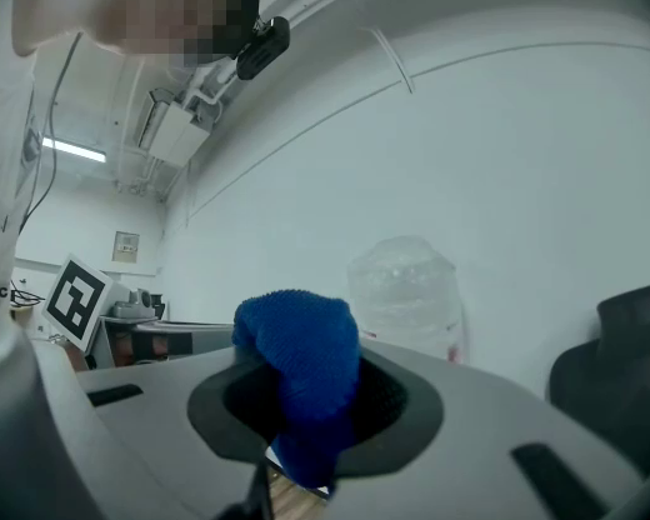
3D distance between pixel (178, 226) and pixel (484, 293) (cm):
317
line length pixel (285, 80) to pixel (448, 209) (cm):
156
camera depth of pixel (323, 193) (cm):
82
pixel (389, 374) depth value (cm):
7
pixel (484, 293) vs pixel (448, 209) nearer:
pixel (484, 293)
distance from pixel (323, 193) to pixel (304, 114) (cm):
59
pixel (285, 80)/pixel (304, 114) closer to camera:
pixel (304, 114)
